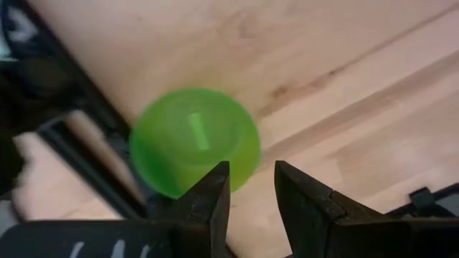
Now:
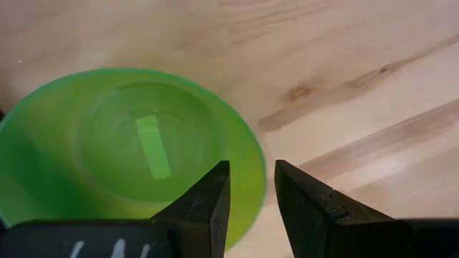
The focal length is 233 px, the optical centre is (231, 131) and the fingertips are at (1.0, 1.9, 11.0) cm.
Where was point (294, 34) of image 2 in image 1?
[271, 59]
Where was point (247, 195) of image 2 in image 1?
[246, 160]
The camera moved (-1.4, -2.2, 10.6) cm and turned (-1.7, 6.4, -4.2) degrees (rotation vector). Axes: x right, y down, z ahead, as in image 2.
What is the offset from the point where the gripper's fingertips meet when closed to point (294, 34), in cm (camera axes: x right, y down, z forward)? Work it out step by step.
In image 1: (271, 59)
Lens distortion: small
With the camera's turn undone = (271, 59) rotated by (1.7, -6.4, 4.2) degrees = (250, 55)
Parallax in x = 250 − 294 = -44 px
Pixels from centre = 250 − 231 = 19 px
Depth = (focal length × move right − pixels from centre × move ahead) ÷ parallax = (233 × (-1.4) − 19 × 10.6) ÷ (-44) = (-326.2 − 201.4) ÷ (-44) = -527.6 ÷ (-44) = 12.0 cm
Right of the camera = (x − centre x) × depth ÷ focal length = (294 − 231) × 12.0 ÷ 233 = 3.2 cm
Down from the camera = (y − centre y) × depth ÷ focal length = (34 − 131) × 12.0 ÷ 233 = -5.0 cm
From the fingertips = (right, down, depth) − fingertips = (3.2, -5.0, 12.0) − (1.0, 1.9, 11.0) = (2.2, -6.9, 1.0) cm
Between the fingers? no
